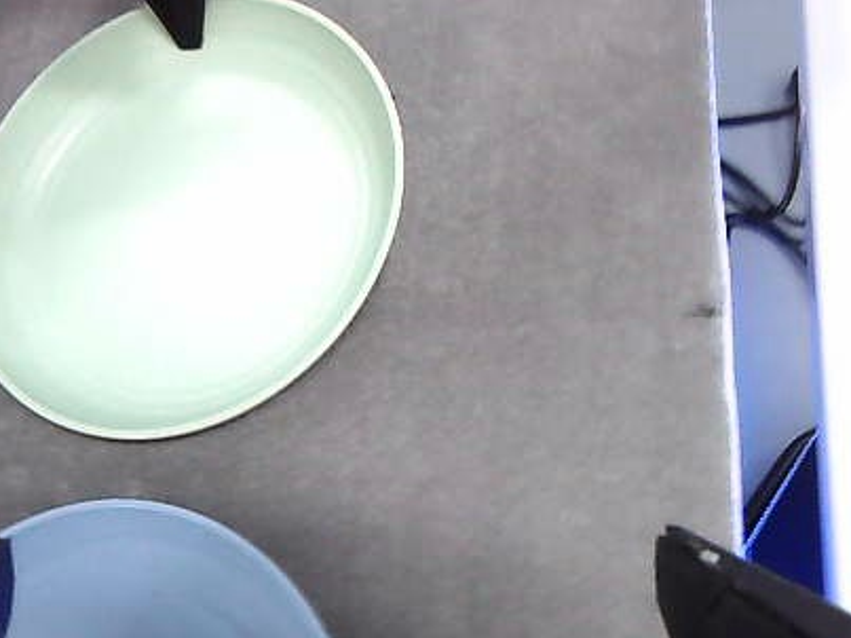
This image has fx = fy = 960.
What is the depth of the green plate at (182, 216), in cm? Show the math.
Real size ≈ 20.3 cm
Edges: (6, 389), (353, 42)
Apparent size = √((353 − 6)² + (389 − 42)²) = 491 px
Distance = focal length × real size / apparent size = 960 × 20.3 / 491 = 39.7 cm
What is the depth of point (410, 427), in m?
0.356
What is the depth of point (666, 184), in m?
0.360
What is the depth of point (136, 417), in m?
0.379
